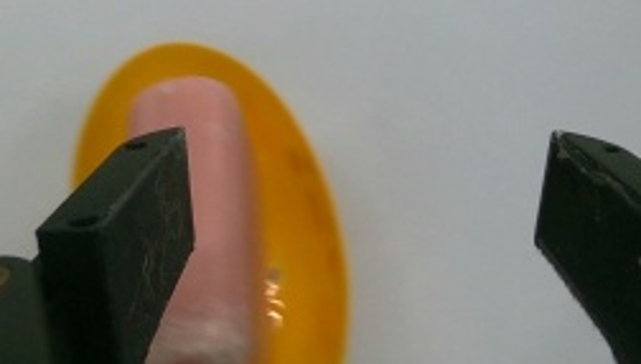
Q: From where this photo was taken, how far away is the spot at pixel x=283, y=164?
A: 18.9 centimetres
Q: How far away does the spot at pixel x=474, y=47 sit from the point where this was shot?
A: 26.4 centimetres
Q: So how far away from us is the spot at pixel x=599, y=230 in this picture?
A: 9.0 centimetres
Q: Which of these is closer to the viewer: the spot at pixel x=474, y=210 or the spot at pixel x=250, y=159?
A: The spot at pixel x=250, y=159
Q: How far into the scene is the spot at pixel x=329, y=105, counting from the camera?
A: 23.9 centimetres
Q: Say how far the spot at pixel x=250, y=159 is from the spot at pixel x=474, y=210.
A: 9.5 centimetres
